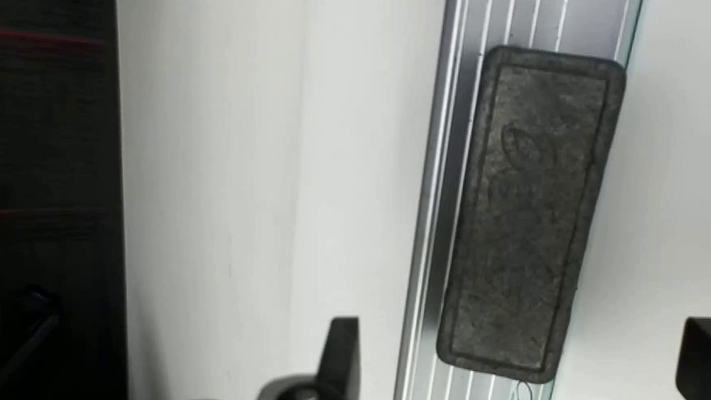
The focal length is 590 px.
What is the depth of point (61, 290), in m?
1.132
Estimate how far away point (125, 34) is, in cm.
101.4
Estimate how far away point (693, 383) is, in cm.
15.2
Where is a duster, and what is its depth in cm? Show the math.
Pixel: (532, 206)
Edge pixels: (502, 376), (557, 53)
Span in pixels = sqrt((557 - 502)^2 + (376 - 53)^2) = 328 px
Actual span: about 11.8 cm
Depth = focal length * actual span / span in pixels = 590 * 11.8 / 328 = 21.2 cm
